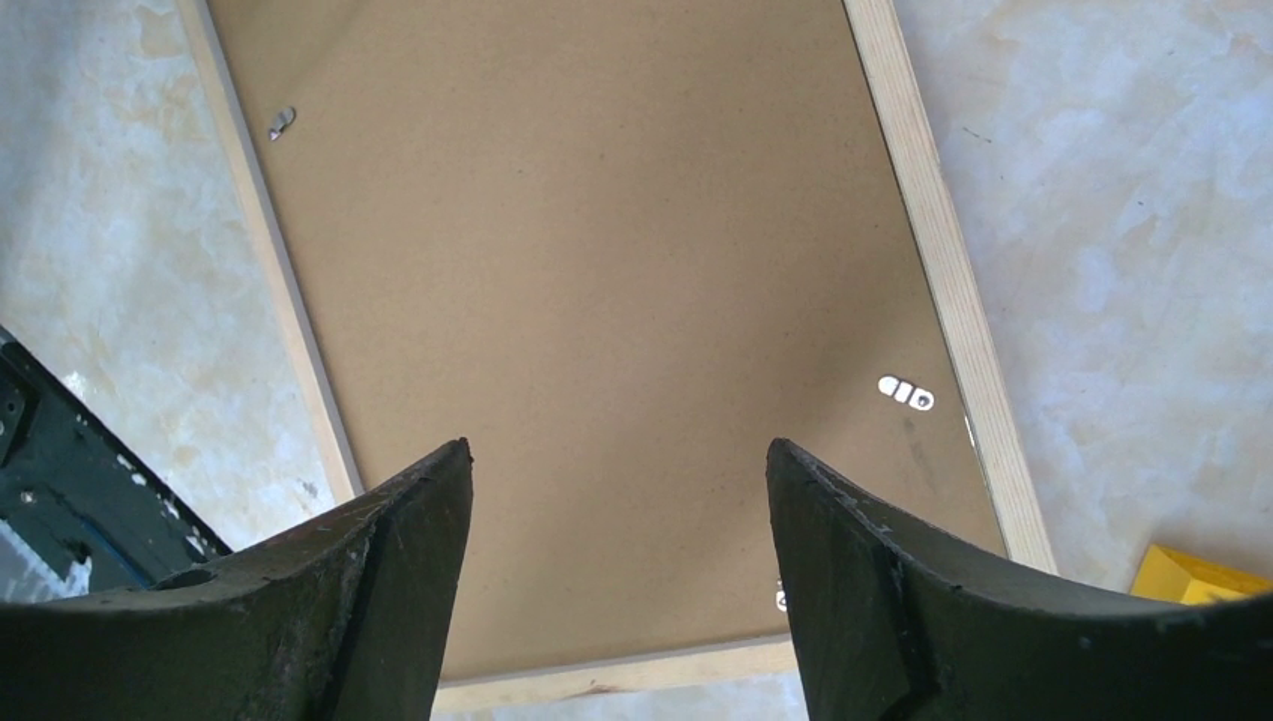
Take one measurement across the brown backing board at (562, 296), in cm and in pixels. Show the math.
Real span ≈ 30.7 cm
Edge pixels: (328, 369), (897, 192)
Span in the image = √((897 - 328)² + (369 - 192)²) = 596 px
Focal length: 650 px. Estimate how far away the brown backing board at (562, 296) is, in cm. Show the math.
Distance from the camera = focal length × real span / span in the image = 650 × 30.7 / 596 = 33.5 cm
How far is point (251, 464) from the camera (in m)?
0.400
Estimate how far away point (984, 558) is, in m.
0.084
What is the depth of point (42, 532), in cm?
45.6
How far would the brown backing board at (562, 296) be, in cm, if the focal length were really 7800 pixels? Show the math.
Distance from the camera = focal length × real span / span in the image = 7800 × 30.7 / 596 = 401.8 cm
